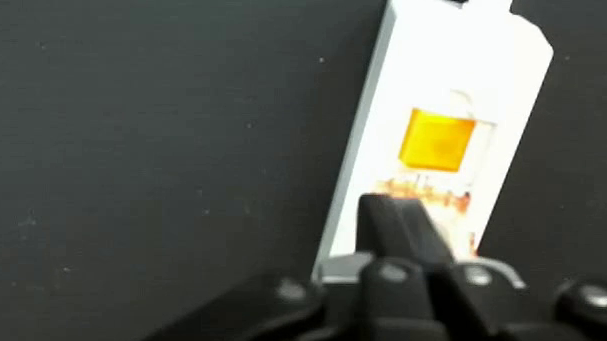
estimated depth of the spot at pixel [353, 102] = 27.8 cm
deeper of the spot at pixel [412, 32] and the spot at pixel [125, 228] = the spot at pixel [125, 228]
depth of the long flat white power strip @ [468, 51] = 22.9 cm
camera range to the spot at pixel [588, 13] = 25.9 cm
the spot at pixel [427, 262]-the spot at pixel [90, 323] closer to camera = the spot at pixel [427, 262]
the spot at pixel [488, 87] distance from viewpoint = 23.4 cm
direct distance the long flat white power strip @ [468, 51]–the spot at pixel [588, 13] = 5.8 cm
